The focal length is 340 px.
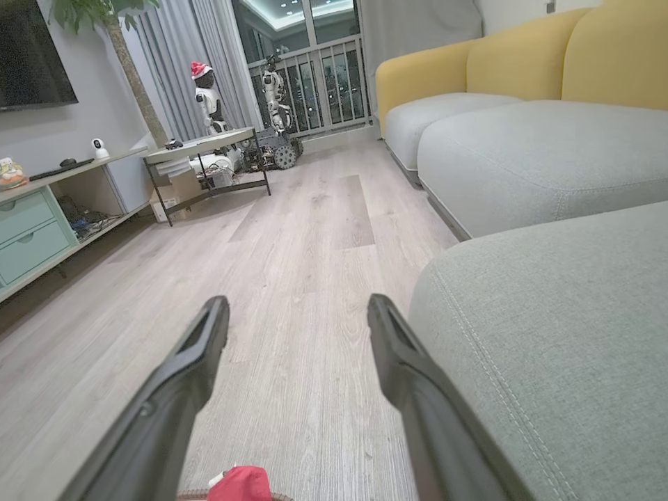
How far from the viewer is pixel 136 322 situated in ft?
3.928

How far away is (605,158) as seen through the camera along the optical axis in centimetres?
72.1

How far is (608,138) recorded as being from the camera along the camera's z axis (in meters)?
0.814

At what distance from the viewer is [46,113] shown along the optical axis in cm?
200.6

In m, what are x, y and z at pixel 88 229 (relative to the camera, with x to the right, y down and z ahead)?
(-1.397, -0.120, 1.839)

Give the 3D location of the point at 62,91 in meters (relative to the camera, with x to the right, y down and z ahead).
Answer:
(-1.790, -1.055, 2.087)

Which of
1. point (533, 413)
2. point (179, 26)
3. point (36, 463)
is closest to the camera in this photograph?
point (533, 413)

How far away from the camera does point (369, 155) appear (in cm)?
296.1

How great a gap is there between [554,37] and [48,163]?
2.760 metres

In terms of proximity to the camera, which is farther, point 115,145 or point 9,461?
point 115,145

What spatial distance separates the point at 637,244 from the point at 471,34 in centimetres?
336.5

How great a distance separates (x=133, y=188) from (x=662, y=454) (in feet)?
8.207

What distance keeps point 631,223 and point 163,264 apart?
1.725 metres

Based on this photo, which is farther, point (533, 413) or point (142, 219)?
point (142, 219)

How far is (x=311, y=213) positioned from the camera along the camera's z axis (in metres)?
1.924

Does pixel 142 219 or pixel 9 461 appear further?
pixel 142 219

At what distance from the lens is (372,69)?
3.411 metres

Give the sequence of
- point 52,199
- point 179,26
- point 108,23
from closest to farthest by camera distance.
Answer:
1. point 52,199
2. point 108,23
3. point 179,26

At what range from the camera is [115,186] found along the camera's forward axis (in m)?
2.006

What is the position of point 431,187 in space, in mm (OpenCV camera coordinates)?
(402, -260, 1498)

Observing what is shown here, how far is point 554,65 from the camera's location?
160.2 centimetres

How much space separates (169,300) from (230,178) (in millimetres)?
1957

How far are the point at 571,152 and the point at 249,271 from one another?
1.092m
